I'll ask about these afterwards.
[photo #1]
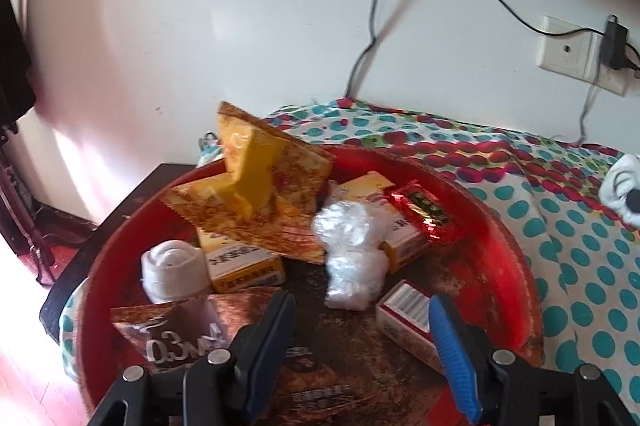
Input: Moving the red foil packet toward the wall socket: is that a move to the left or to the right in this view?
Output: Right
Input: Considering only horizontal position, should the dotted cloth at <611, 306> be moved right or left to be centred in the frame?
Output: Left
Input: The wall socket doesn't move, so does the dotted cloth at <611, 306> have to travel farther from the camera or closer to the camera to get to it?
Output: Farther
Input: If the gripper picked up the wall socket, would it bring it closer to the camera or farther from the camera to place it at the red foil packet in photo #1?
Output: Closer
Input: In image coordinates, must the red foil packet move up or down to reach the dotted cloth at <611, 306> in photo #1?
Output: Down
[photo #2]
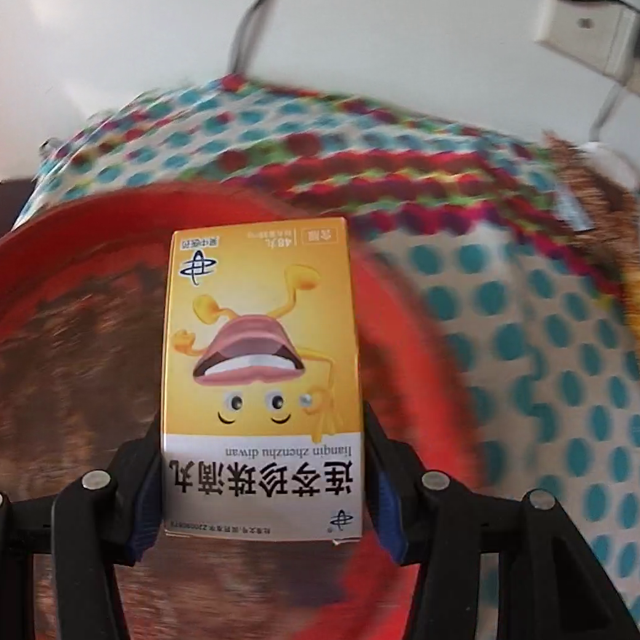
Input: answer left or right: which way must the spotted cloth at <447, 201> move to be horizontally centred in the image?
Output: Left
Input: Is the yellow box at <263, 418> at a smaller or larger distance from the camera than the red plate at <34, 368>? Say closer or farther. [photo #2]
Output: Closer
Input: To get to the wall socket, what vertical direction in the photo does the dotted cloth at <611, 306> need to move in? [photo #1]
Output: Up
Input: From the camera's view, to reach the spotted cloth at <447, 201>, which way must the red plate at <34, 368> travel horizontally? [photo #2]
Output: Right
